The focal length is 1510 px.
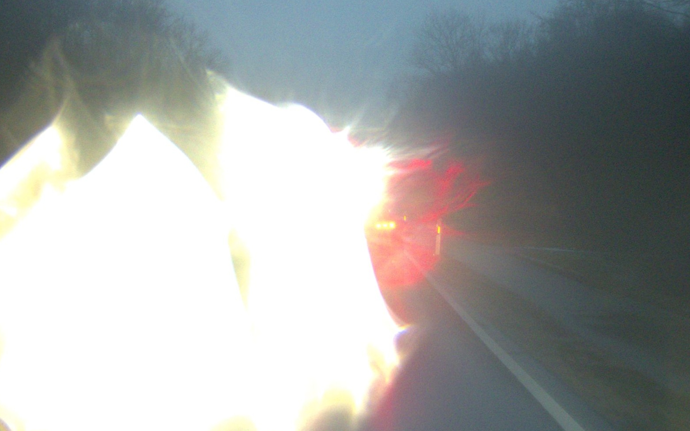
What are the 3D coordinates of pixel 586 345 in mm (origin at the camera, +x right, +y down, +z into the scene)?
(2726, 1457, 16986)

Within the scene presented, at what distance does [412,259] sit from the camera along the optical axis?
23.7m

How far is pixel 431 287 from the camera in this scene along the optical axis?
23.6 metres

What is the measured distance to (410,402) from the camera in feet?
76.9

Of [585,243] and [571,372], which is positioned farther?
[585,243]

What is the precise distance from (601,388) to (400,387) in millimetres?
10849

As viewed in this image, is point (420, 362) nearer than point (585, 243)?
Yes

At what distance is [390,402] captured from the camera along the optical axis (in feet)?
77.3

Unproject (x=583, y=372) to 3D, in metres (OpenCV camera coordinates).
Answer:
(2.24, 1.46, 14.15)

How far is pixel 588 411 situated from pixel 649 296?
75.7 inches

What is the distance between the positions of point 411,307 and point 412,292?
0.76ft

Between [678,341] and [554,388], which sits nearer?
[678,341]

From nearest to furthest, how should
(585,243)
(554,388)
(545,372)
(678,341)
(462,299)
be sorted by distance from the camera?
1. (678,341)
2. (554,388)
3. (545,372)
4. (462,299)
5. (585,243)

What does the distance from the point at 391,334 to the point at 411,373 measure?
0.67m

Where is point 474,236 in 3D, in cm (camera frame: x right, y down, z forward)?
(376, 61, 4378)

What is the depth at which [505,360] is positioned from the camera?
15416 mm

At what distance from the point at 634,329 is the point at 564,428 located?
2.04 meters

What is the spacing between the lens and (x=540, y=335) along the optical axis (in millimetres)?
18237

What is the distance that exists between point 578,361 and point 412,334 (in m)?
8.32

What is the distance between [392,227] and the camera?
23.8m

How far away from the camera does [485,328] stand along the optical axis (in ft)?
60.7

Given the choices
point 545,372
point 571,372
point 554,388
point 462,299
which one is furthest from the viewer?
point 462,299

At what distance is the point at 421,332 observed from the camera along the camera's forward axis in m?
23.9
